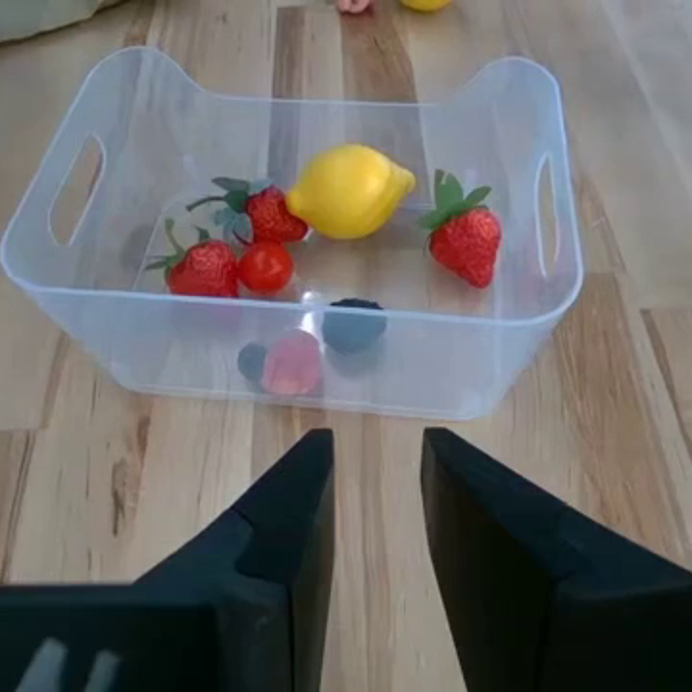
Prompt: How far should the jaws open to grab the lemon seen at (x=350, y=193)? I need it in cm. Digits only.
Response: 4.5

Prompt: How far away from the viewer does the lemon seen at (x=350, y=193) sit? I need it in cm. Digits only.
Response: 27.6

